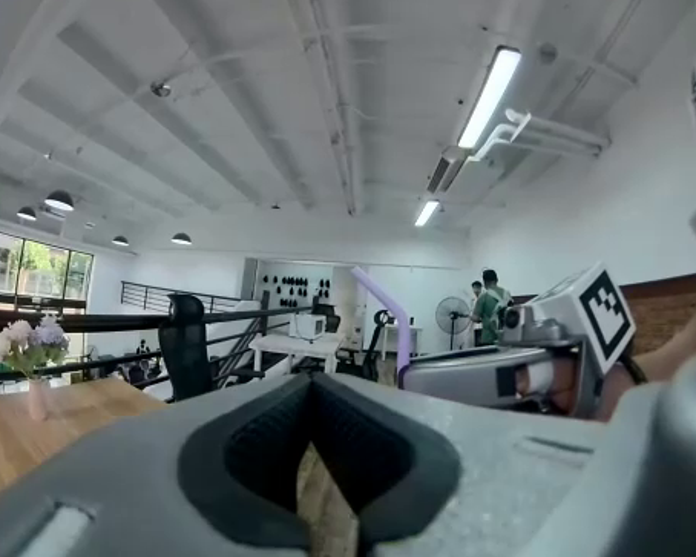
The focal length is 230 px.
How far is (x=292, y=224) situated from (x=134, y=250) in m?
5.853

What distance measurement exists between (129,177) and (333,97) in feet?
17.678

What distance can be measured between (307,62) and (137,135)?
365.9cm

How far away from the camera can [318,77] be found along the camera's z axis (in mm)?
1970

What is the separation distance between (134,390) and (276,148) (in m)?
4.083

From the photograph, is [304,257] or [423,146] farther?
[304,257]

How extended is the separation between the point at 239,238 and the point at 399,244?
4.378 meters

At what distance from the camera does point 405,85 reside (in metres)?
2.108

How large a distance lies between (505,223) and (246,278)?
628.3 centimetres

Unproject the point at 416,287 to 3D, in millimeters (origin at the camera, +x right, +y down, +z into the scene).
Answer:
(1670, 231, 5684)

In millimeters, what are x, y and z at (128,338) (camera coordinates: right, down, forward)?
(-7945, 2390, 6159)

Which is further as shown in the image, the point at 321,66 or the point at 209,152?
the point at 209,152

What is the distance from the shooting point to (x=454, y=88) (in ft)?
6.676

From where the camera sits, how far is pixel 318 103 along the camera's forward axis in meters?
2.581

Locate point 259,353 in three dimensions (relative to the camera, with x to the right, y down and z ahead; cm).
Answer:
(-86.7, 77.1, 217.2)

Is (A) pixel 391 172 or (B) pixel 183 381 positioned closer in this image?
(B) pixel 183 381

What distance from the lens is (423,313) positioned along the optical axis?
18.329 feet

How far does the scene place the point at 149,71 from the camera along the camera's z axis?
1.627 metres

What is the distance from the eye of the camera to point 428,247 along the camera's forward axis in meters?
5.752

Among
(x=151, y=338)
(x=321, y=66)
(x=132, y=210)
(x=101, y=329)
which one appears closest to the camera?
(x=101, y=329)

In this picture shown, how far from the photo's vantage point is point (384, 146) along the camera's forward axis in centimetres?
330.9

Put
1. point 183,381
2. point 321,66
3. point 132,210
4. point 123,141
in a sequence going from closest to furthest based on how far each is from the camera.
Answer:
point 183,381
point 321,66
point 123,141
point 132,210

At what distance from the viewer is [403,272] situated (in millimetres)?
5759
